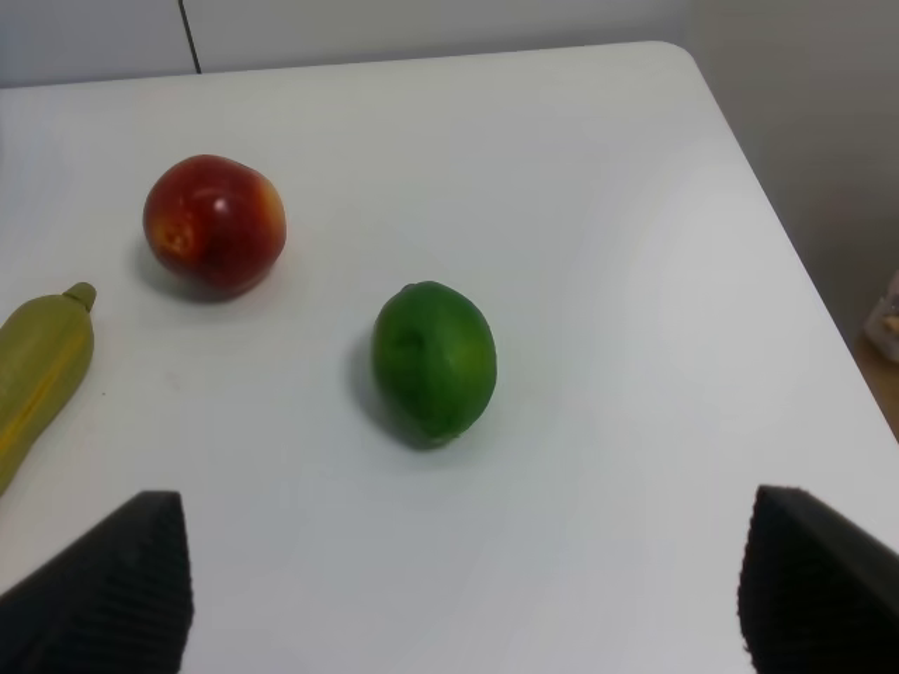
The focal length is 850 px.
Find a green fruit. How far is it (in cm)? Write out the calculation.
Pixel: (434, 361)
Opposite edges: (384, 305), (479, 414)
Apparent span = √((479 - 384)² + (414 - 305)²) = 145 px
Actual span ≈ 7.7 cm
Depth = focal length · actual span / apparent span = 850 · 7.7 / 145 = 45.1 cm
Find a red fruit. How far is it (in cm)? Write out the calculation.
Pixel: (215, 225)
Opposite edges: (184, 279), (245, 166)
Apparent span = √((245 - 184)² + (279 - 166)²) = 128 px
Actual span ≈ 7.5 cm
Depth = focal length · actual span / apparent span = 850 · 7.5 / 128 = 49.8 cm
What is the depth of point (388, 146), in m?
0.629
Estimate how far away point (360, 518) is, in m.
0.432
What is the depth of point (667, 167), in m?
0.615
